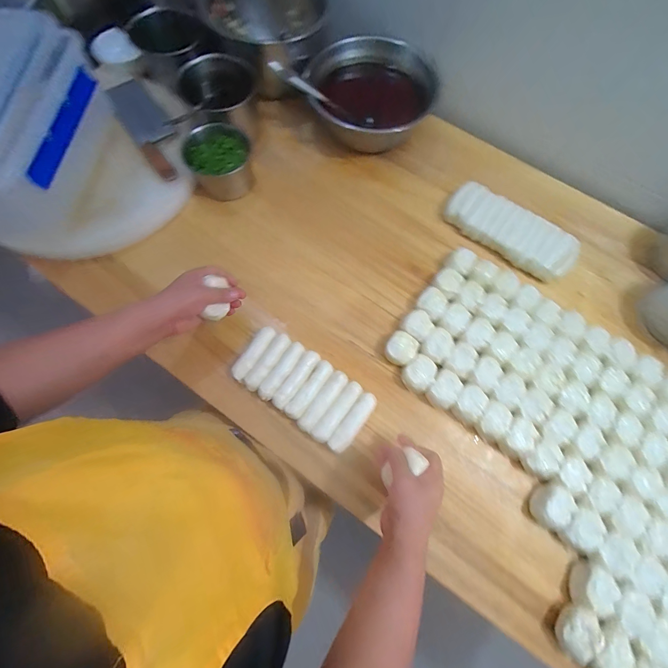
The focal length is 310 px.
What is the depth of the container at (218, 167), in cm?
62.2
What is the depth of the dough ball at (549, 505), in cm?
47.4
